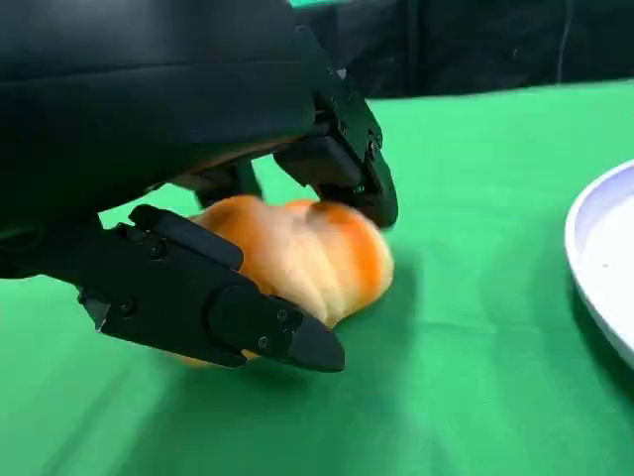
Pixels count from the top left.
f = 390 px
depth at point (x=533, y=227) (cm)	19.9
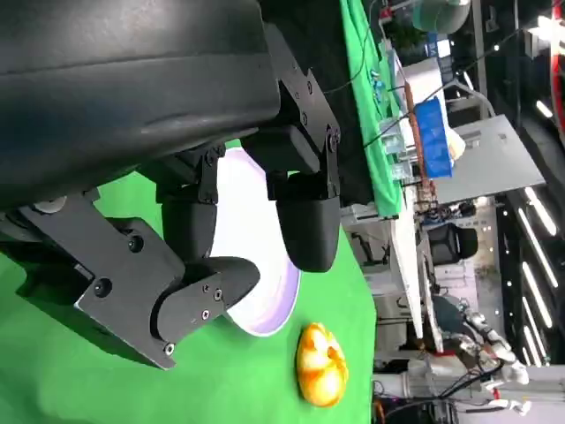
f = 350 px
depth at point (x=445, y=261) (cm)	318.4
